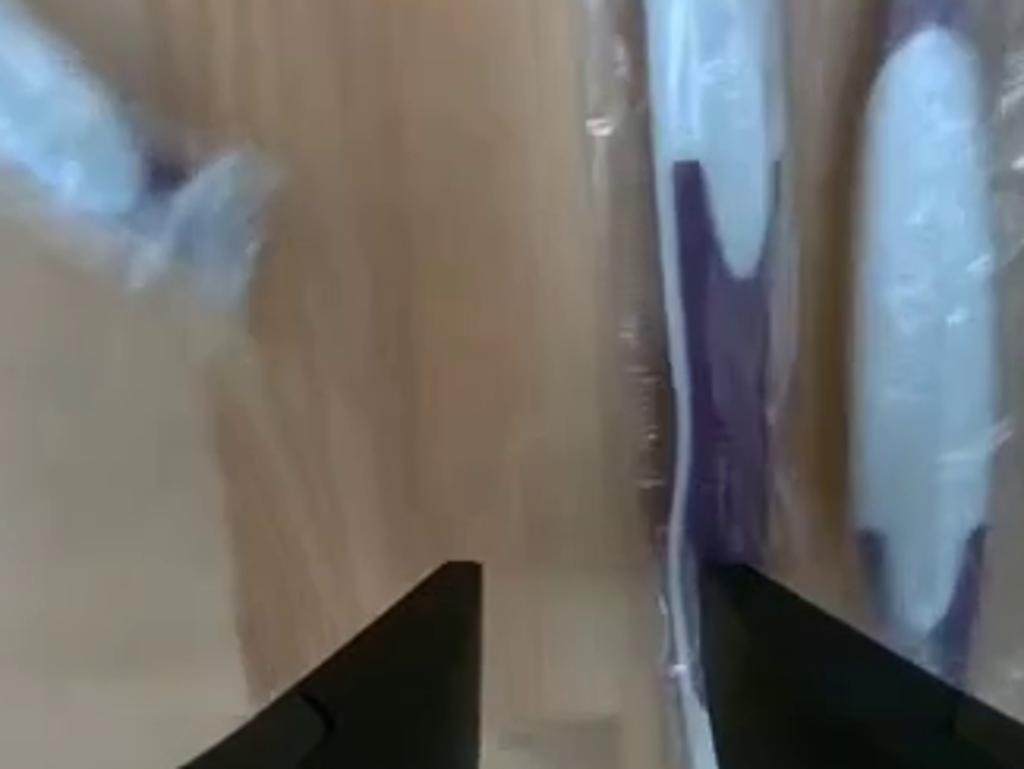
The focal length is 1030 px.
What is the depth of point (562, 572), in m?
0.118
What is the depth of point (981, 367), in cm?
11.1
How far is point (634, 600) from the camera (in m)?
0.119
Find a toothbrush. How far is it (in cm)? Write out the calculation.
Location: (921, 455)
Opposite edges: (855, 308), (993, 311)
Size in the image = sqrt((993 - 855)^2 + (311 - 308)^2) = 138 px
Real size: about 1.5 cm
Distance = focal length * real size / size in the image = 1030 * 1.5 / 138 = 11.2 cm
